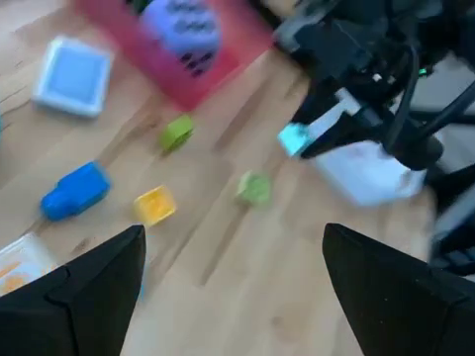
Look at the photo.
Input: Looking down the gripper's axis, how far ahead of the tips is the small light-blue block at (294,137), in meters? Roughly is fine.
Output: Roughly 0.26m
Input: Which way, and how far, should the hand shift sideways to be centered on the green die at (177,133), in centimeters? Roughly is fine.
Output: Left 5cm
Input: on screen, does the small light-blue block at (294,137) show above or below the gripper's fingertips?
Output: Above
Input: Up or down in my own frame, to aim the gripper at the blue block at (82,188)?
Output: Down
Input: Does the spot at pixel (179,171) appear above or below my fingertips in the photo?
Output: Above
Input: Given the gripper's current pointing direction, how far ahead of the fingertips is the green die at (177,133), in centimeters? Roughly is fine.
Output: Roughly 27cm
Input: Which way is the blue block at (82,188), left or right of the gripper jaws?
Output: Left
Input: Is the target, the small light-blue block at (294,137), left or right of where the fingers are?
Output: Right
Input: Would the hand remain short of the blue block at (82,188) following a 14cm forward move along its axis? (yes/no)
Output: Yes
